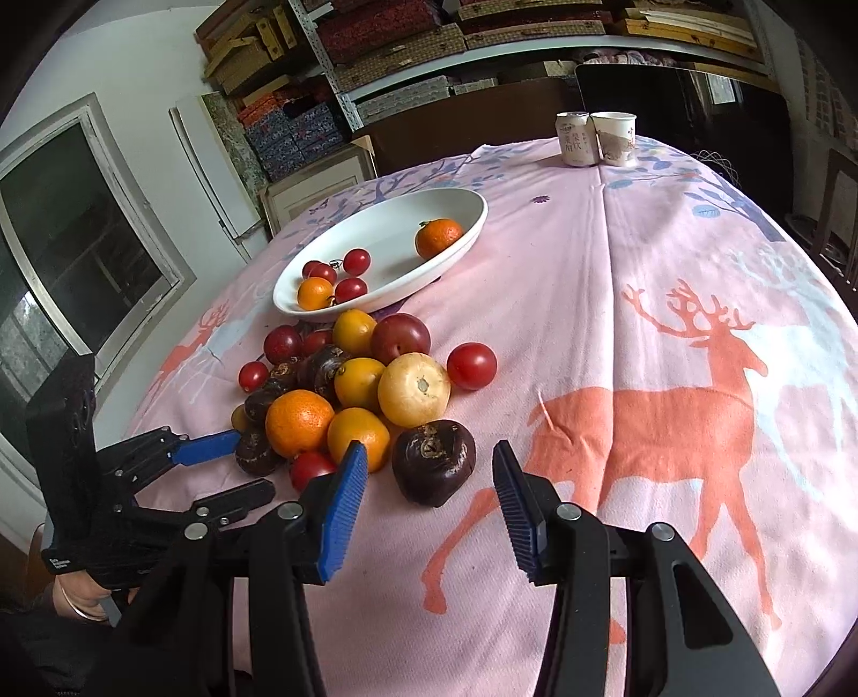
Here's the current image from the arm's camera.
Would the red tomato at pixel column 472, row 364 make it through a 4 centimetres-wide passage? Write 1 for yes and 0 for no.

1

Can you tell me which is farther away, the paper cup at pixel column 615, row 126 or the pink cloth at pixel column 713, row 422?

the paper cup

